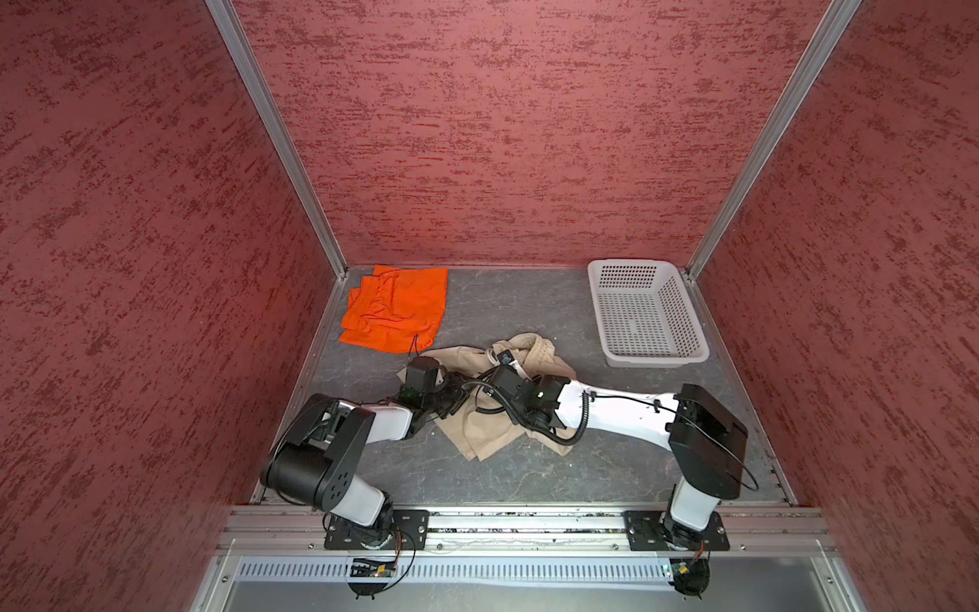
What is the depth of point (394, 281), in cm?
114.6
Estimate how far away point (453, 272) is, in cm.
123.2
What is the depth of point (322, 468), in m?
0.45
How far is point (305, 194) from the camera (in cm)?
102.6
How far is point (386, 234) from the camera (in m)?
1.17
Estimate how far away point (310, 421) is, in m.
0.48
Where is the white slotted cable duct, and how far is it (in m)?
(324, 569), 0.714 m
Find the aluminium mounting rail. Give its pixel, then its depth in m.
(455, 531), 0.765 m
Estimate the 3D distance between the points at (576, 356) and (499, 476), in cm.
37.9
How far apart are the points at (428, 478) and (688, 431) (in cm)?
59.0
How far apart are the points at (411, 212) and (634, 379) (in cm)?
79.4
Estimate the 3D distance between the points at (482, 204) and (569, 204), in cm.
25.3
